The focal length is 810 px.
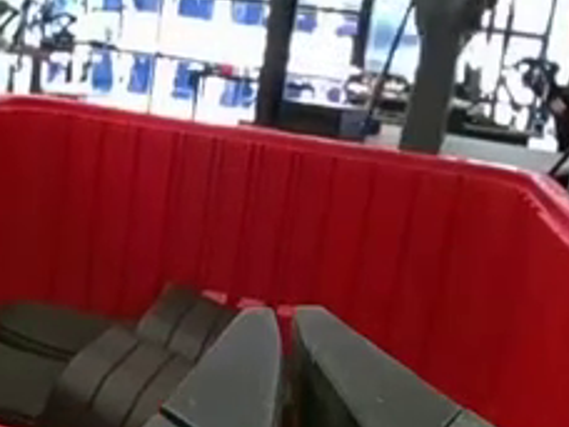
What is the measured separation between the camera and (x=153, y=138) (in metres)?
0.679

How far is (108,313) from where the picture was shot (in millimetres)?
693

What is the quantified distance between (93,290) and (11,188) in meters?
0.116

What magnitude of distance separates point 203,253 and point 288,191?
9.0cm

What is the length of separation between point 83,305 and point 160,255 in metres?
0.084

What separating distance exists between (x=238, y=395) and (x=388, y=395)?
0.047ft

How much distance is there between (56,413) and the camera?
487mm

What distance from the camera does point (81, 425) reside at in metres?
0.481

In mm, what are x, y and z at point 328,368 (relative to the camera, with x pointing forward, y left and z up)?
(87, -4, -16)

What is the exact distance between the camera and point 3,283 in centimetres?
65.5

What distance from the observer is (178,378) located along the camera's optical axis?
0.534 meters

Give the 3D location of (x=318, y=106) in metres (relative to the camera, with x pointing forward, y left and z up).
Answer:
(1.398, -0.053, 0.185)

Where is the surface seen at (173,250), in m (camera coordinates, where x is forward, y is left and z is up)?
(0.688, 0.097, -0.032)

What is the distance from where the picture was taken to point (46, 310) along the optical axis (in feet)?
2.152

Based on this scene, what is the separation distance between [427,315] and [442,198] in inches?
3.74

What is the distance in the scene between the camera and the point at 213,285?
0.687 meters

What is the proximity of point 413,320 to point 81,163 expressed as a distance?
308 mm

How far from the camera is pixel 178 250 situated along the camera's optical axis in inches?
27.05
